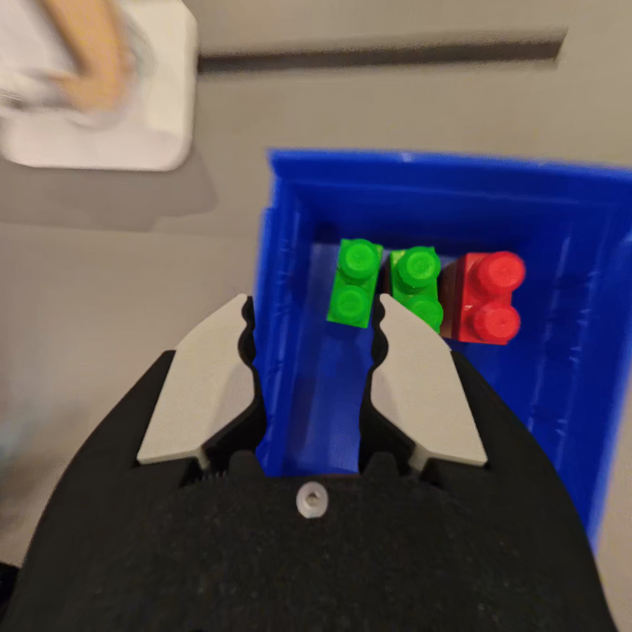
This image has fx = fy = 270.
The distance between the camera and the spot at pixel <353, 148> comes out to 25.3 centimeters.
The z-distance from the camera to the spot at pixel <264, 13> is 25.8 centimeters.
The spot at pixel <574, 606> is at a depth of 4.1 centimeters.
